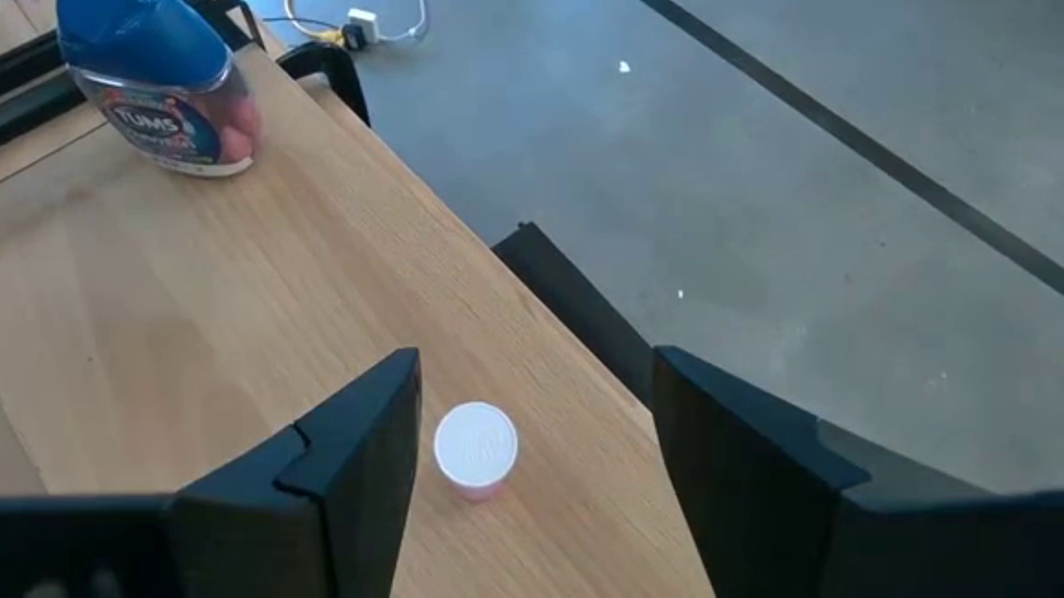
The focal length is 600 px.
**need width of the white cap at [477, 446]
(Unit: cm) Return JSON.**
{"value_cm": 3}

